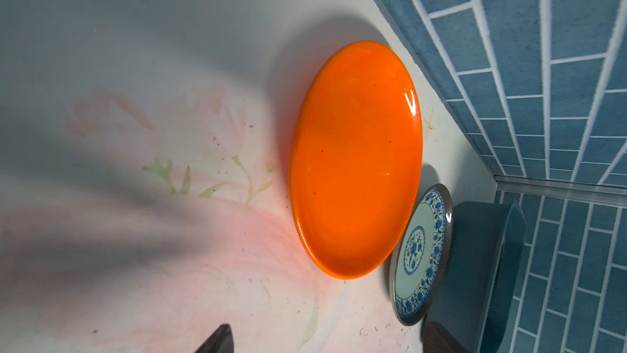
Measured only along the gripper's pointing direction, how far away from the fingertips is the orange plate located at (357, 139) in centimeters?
11 cm or so.
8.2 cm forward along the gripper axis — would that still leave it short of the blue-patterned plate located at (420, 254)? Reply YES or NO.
YES
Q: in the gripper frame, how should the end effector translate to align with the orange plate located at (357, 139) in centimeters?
I'd say 2 cm to the right and 4 cm up.
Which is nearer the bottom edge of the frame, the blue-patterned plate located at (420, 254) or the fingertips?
The fingertips are nearer the bottom of the frame than the blue-patterned plate located at (420, 254).
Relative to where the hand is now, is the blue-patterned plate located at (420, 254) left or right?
Right, as far as I can tell.
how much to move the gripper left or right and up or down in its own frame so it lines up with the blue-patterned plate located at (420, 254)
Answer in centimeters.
The alignment correction needed for the blue-patterned plate located at (420, 254) in the end effector's frame is 12 cm to the right and 11 cm down.
